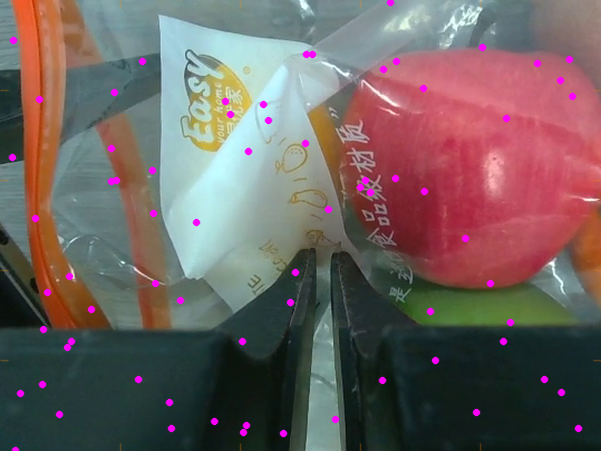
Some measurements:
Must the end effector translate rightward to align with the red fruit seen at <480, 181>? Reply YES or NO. YES.
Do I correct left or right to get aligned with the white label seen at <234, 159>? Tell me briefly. Left, I think.
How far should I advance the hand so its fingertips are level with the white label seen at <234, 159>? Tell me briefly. 0.7 centimeters more.
